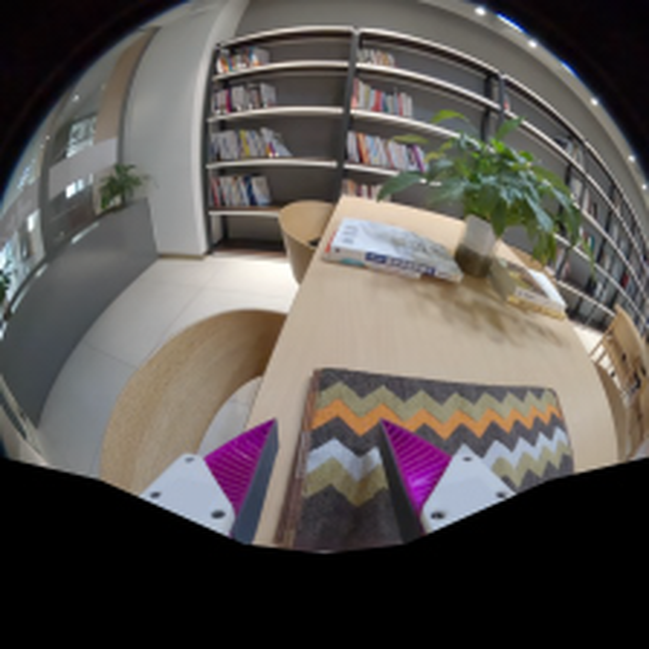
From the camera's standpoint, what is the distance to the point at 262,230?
2.146 metres

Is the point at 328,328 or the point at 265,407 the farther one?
the point at 328,328

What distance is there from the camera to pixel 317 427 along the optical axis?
0.201m

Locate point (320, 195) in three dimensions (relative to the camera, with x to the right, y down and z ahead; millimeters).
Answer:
(-40, -1028, 1856)

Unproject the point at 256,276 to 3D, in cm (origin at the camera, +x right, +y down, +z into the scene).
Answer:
(-50.7, -34.7, 180.6)

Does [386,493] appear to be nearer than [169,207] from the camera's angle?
Yes

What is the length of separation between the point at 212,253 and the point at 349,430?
7.141ft

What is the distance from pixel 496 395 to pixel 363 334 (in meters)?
0.185

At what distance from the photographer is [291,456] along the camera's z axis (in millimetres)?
197

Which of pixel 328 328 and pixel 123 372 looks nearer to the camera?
pixel 328 328

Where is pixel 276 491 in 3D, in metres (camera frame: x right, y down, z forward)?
(-0.039, 0.135, 0.169)

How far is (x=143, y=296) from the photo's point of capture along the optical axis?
152.5 centimetres

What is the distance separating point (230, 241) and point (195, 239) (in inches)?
15.13

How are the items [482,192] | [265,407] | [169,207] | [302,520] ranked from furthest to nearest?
[169,207], [482,192], [265,407], [302,520]

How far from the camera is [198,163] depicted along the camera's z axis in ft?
4.778

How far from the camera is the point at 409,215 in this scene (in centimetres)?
81.5

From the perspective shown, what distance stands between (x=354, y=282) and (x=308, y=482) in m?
0.317

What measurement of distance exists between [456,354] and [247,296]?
4.879ft

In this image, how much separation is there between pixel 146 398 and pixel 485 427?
0.393 meters

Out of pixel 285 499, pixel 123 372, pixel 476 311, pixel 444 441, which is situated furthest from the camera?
pixel 123 372

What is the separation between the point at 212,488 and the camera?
74mm

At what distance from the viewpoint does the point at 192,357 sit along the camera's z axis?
0.334 meters

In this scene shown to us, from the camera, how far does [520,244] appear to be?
1.780m
